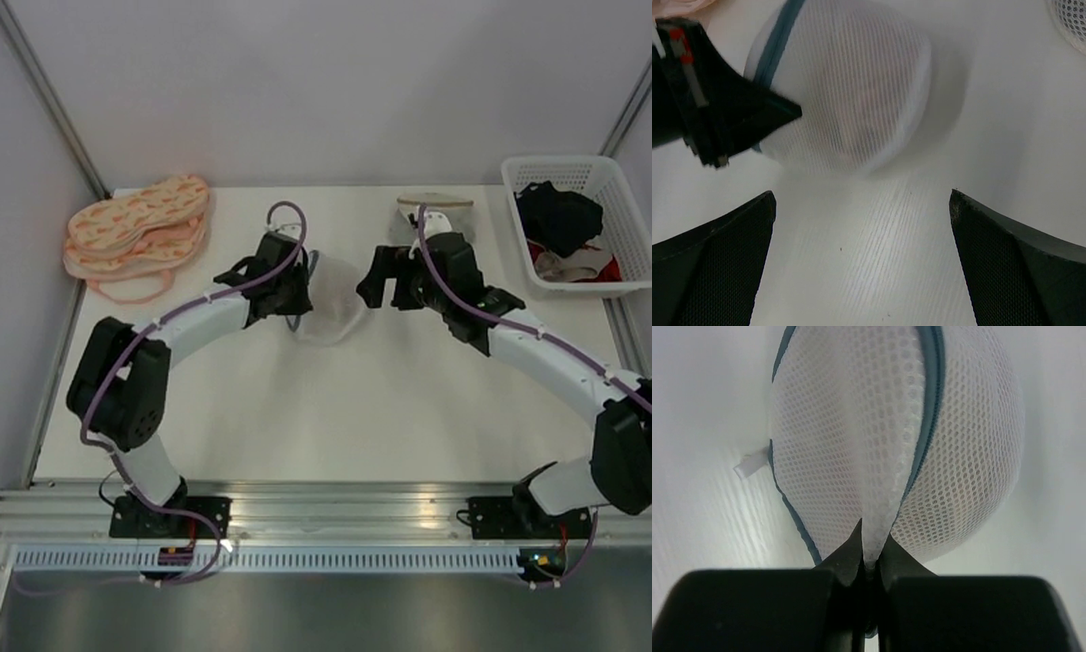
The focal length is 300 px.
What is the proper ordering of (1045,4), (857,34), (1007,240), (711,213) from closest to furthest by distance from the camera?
(1007,240) < (857,34) < (1045,4) < (711,213)

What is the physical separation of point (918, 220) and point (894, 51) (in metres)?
0.164

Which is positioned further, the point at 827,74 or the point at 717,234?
the point at 827,74

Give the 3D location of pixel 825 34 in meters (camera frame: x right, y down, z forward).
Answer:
(-0.036, -0.108, 0.248)

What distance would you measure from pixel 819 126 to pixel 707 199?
255 millimetres

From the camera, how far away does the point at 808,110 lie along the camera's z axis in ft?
0.886

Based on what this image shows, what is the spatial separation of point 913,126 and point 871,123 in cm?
4.0

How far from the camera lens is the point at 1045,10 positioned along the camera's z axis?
0.279 metres

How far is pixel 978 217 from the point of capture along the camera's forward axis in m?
0.114

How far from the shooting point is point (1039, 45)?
27.8 cm

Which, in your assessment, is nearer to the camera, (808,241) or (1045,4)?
(1045,4)

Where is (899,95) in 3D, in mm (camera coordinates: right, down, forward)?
(26, -58, 257)

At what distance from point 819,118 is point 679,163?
315 mm

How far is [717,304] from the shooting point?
0.299 ft

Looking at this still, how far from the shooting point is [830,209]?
13.60 inches

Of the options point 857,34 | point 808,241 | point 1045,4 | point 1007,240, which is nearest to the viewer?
point 1007,240

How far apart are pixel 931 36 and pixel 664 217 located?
46.4cm

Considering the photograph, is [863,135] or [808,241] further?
[808,241]

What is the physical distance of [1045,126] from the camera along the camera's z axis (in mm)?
269

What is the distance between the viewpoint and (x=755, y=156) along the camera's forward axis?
0.399 meters

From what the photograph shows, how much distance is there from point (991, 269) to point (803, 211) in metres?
0.284

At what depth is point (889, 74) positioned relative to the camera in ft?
0.833

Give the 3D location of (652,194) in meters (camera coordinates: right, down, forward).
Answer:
(-0.349, 0.051, 0.477)
